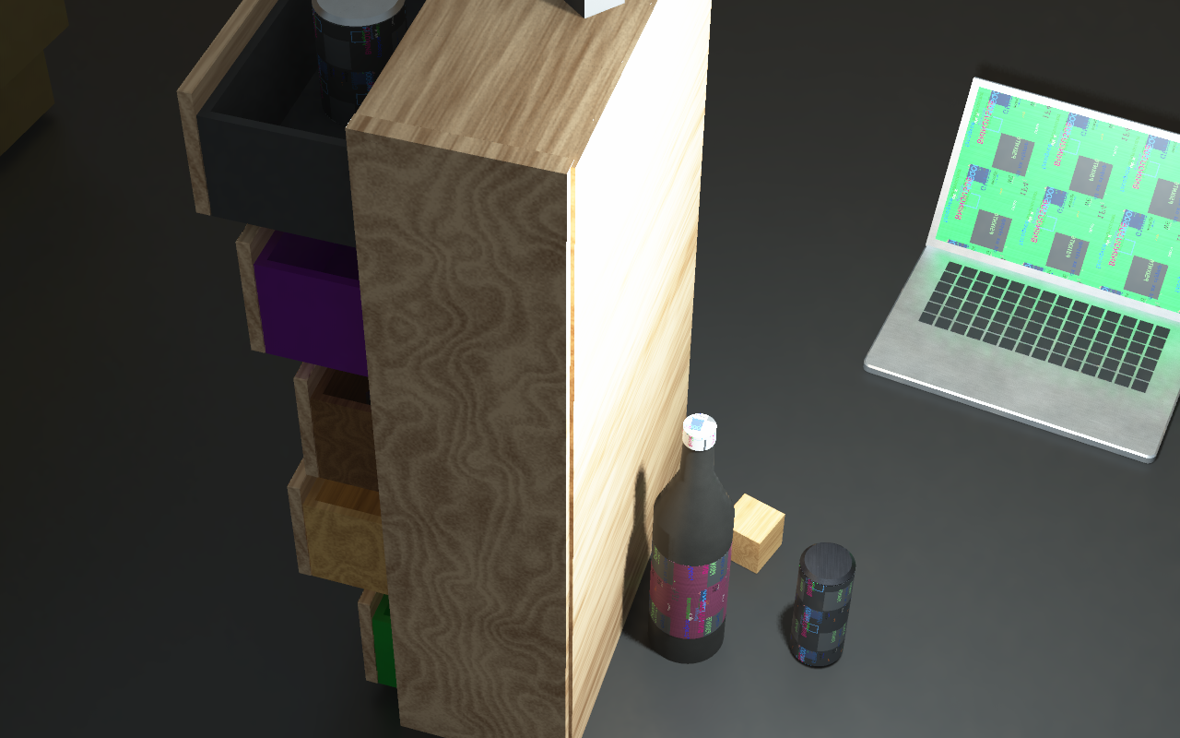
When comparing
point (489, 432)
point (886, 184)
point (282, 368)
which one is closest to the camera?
point (489, 432)

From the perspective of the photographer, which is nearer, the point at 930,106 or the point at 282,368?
the point at 282,368

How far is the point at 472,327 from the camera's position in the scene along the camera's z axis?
160.9 cm

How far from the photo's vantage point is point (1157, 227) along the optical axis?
2.397 meters

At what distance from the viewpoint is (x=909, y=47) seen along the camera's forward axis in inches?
109.86

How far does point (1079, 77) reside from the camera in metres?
2.749

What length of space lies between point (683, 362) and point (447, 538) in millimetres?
406

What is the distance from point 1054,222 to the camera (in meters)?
2.438

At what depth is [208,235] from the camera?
2.515m

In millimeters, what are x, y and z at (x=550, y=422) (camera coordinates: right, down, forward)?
(-31, 42, 1656)

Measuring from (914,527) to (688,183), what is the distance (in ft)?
1.663

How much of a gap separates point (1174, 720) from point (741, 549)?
1.483ft

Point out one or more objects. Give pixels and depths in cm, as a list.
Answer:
- bottle (690, 553): 195.7 cm
- laptop (1049, 274): 245.1 cm

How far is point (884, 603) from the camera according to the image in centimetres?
213.2

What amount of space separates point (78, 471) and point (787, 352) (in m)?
0.789

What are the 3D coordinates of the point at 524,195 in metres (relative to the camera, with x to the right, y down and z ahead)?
(-0.047, -0.123, 1.498)

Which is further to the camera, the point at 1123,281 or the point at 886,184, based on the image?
the point at 886,184

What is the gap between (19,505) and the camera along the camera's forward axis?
7.263 ft
